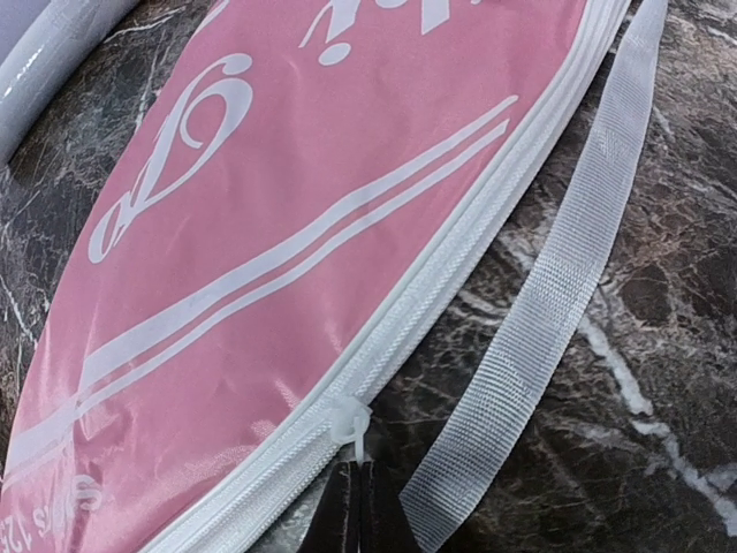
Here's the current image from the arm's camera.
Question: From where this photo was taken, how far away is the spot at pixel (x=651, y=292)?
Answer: around 90 mm

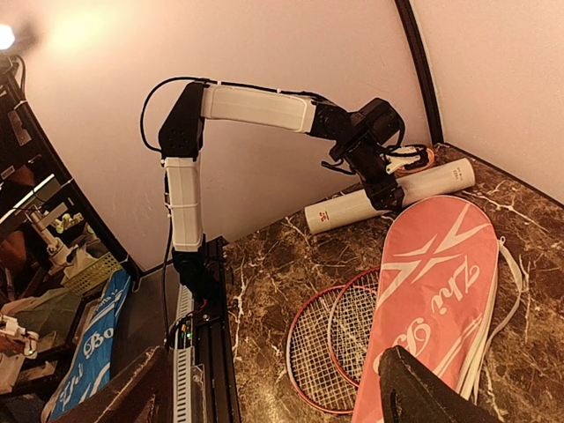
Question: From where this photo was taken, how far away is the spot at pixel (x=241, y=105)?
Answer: around 441 mm

